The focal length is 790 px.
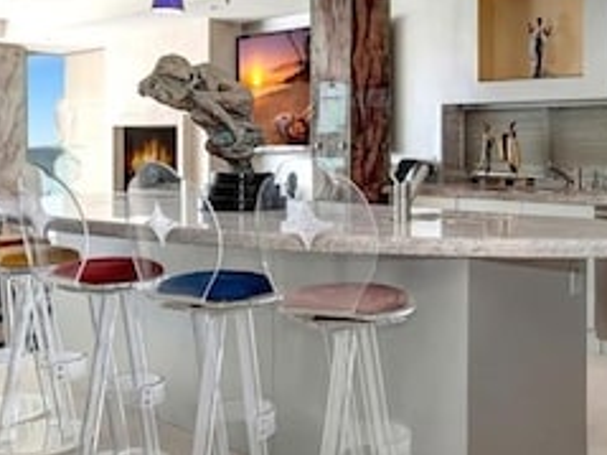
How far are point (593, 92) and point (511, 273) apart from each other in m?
2.83

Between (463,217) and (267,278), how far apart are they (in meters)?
0.76

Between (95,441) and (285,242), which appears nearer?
(285,242)

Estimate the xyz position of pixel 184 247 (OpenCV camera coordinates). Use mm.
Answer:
(-460, 84, 3390)

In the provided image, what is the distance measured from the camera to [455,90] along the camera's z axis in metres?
5.59

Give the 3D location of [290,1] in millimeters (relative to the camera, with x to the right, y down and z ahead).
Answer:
(-66, -1917, 6881)

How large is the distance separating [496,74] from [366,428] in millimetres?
3832

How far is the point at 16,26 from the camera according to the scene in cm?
931

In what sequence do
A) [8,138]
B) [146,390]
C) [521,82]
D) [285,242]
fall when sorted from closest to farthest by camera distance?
[285,242]
[146,390]
[521,82]
[8,138]

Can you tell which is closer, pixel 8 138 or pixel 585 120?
pixel 585 120

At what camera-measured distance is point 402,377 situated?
247 cm

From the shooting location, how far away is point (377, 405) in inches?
90.0

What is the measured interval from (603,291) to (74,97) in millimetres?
7495

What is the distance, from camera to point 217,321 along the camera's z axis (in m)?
2.52

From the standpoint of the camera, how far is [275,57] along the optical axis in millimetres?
7504

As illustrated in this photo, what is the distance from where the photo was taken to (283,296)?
237 centimetres

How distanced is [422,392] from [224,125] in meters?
1.44

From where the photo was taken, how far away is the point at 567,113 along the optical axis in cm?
530

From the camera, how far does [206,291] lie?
2.40 m

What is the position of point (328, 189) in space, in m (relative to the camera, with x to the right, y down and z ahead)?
(0.10, -0.12, 2.60)

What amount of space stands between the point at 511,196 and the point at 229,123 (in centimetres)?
223

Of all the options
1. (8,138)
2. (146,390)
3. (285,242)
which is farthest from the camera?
(8,138)
